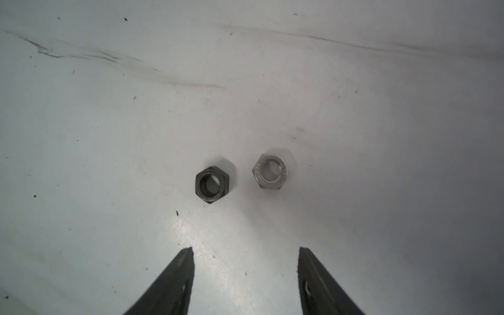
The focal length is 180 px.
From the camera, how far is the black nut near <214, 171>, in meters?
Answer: 0.132 meters.
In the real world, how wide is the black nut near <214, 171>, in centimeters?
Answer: 2.7 centimeters.
